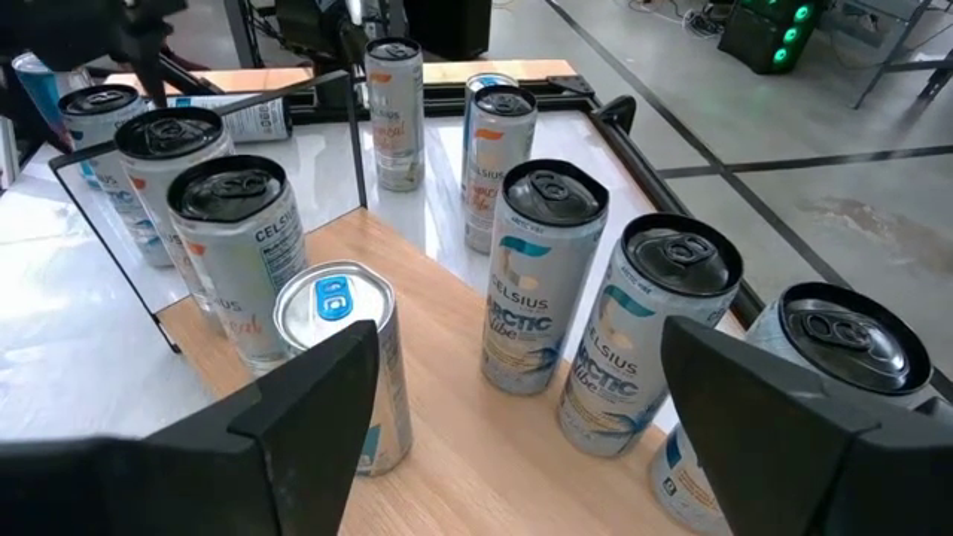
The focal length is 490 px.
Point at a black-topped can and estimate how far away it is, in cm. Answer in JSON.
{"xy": [236, 222], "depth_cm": 21.6}
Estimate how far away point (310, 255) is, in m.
0.416
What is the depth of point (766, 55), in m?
2.975
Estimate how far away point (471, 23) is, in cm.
264.4
